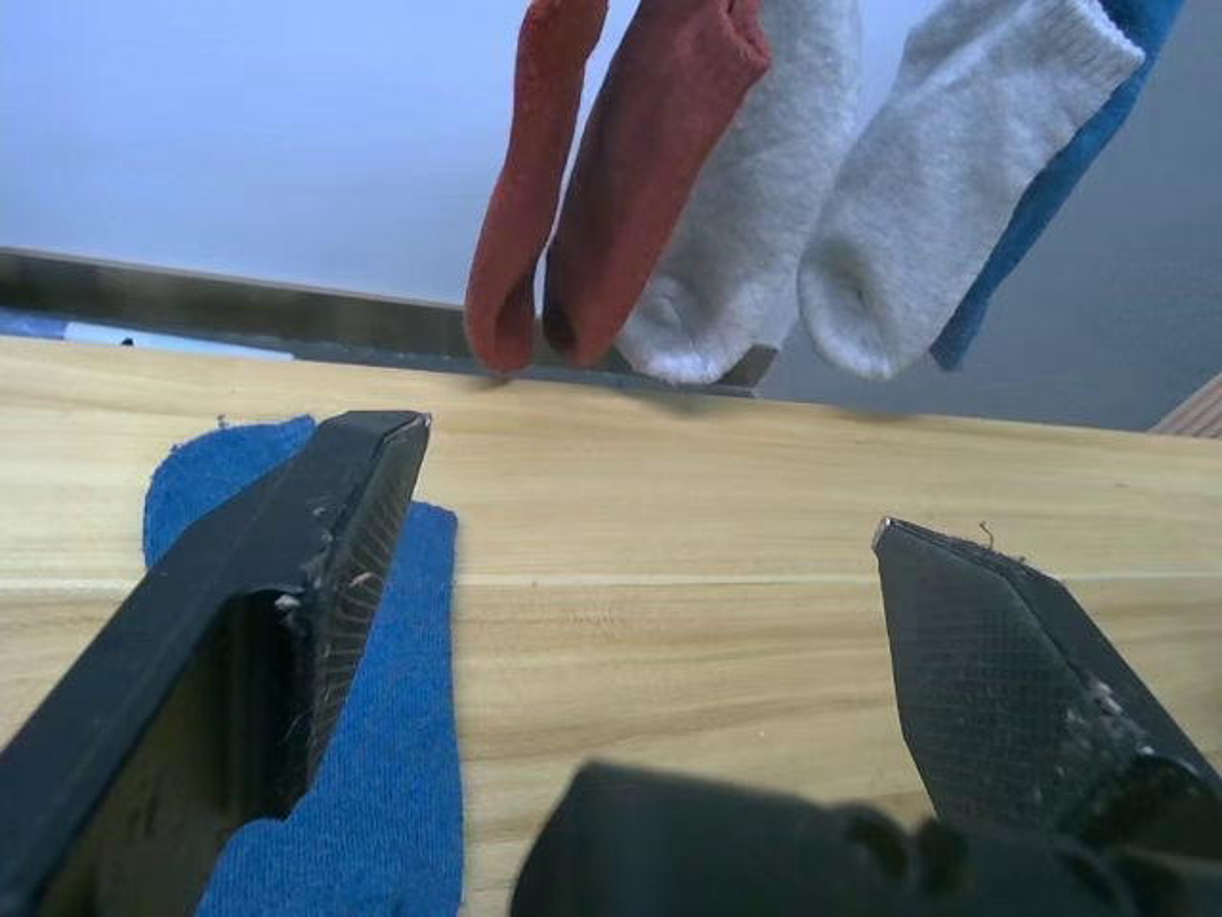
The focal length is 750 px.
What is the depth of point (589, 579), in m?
0.31
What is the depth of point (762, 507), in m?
0.37
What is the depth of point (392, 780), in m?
0.23
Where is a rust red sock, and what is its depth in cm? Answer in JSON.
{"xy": [562, 29], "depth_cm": 23.8}
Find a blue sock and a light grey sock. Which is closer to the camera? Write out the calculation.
Blue sock: pixel (1020, 234), depth: about 36.3 cm
Light grey sock: pixel (1003, 77), depth: about 32.1 cm
Compare the depths: 32.1 < 36.3
Answer: light grey sock
